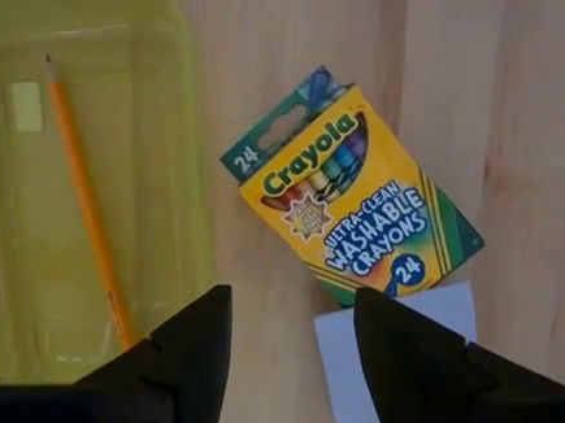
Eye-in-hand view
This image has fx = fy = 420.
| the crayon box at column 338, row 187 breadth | 68 mm |
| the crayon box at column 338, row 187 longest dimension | 116 mm |
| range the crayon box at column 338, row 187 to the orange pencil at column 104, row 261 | 129 mm |
